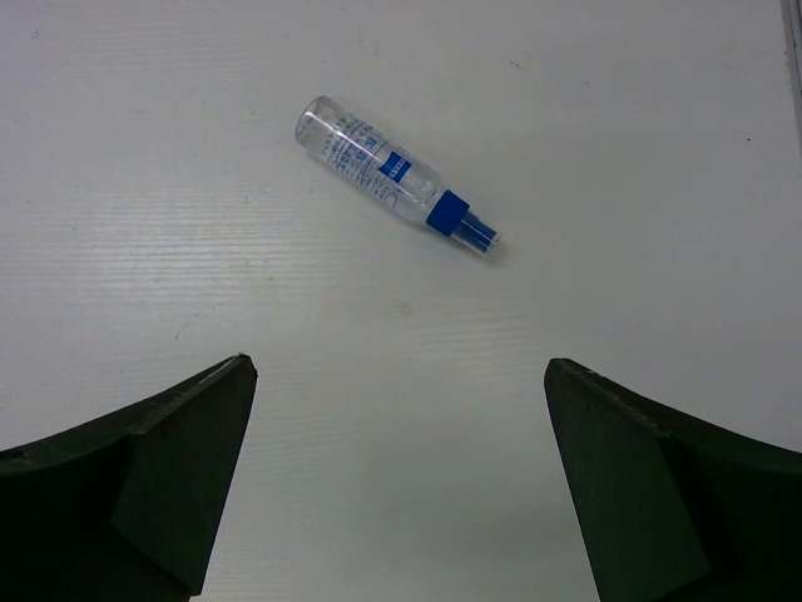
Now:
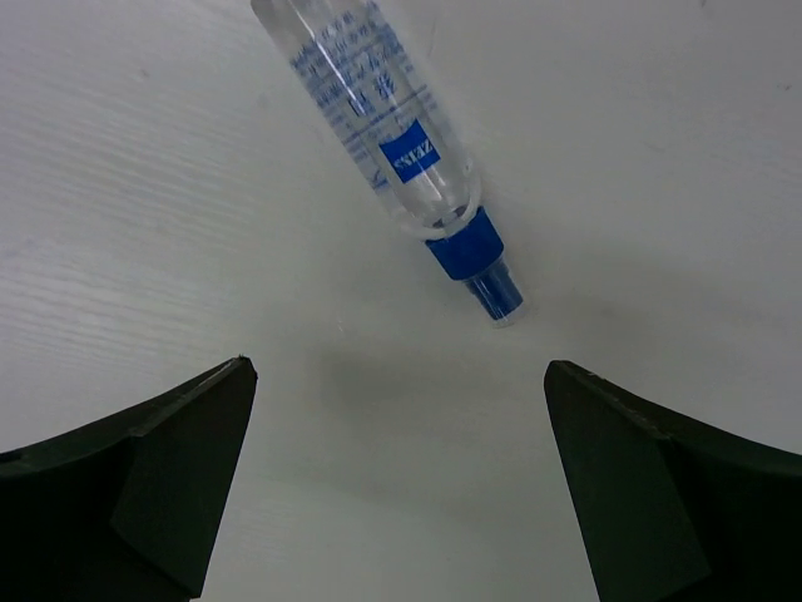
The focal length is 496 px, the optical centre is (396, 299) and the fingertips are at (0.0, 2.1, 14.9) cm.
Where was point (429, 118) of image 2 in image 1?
[399, 151]
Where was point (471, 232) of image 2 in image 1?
[444, 201]
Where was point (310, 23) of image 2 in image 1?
[328, 124]
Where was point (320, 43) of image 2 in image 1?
[335, 130]
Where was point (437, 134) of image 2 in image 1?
[406, 155]
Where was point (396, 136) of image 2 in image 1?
[384, 161]
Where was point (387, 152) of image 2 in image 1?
[383, 170]
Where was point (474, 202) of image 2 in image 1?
[441, 187]
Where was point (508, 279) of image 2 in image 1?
[480, 223]
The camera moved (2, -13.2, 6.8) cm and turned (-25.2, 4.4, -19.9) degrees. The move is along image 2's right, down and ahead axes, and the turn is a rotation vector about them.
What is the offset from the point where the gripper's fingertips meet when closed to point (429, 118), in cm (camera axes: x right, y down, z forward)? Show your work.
Same point in image 1: (399, 151)
Lens distortion: small
With the camera's turn undone = (399, 151) rotated by (25.2, -4.4, 19.9) degrees = (466, -132)
Parallax in y = -132 - 118 = -250 px
Pixels from centre = -132 - 299 = -431 px
Depth = (focal length * move down - pixels from centre * move ahead) / parallax = (496 * (-13.2) - (-431) * 6.8) / (-250) = (-6547.2 - (-2930.8)) / (-250) = -3616.4 / (-250) = 14.5 cm
Right of the camera = (x - centre x) * depth / focal length = (429 - 396) * 14.5 / 496 = 1.0 cm
Down from the camera = (y - centre y) * depth / focal length = (118 - 299) * 14.5 / 496 = -5.3 cm
Offset = (right, down, depth) - fingertips = (1.0, -5.3, 14.5) - (0.0, 2.1, 14.9) = (1.0, -7.4, -0.4) cm
Between the fingers? no
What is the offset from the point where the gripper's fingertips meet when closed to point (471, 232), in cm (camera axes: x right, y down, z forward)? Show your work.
Same point in image 1: (444, 201)
Lens distortion: small
With the camera's turn undone = (444, 201) rotated by (25.2, -4.4, 19.9) degrees = (491, -37)
Parallax in y = -37 - 232 = -269 px
Pixels from centre = -37 - 299 = -336 px
Depth = (focal length * move down - pixels from centre * move ahead) / parallax = (496 * (-13.2) - (-336) * 6.8) / (-269) = (-6547.2 - (-2284.8)) / (-269) = -4262.4 / (-269) = 15.8 cm
Right of the camera = (x - centre x) * depth / focal length = (471 - 396) * 15.8 / 496 = 2.4 cm
Down from the camera = (y - centre y) * depth / focal length = (232 - 299) * 15.8 / 496 = -2.1 cm
Offset = (right, down, depth) - fingertips = (2.4, -2.1, 15.8) - (0.0, 2.1, 14.9) = (2.4, -4.2, 0.9) cm
Between the fingers? no
